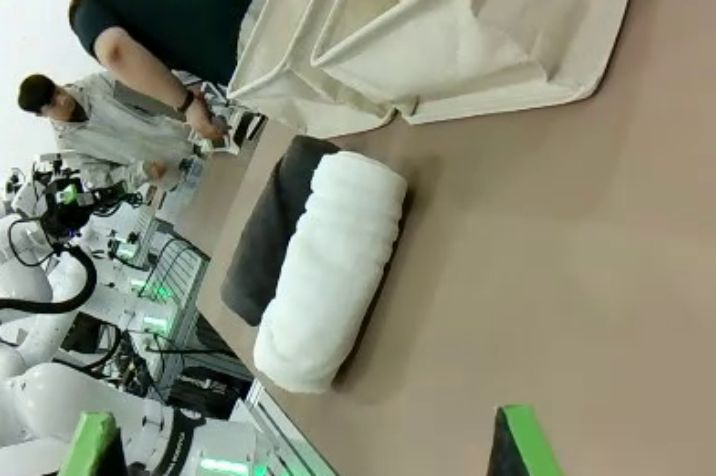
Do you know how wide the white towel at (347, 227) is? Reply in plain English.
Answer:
Around 8.1 cm, I'd say.
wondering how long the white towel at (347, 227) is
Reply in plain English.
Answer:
That's around 20.6 cm.
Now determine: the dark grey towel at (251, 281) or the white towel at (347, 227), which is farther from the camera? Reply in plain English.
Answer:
The dark grey towel, it's more distant.
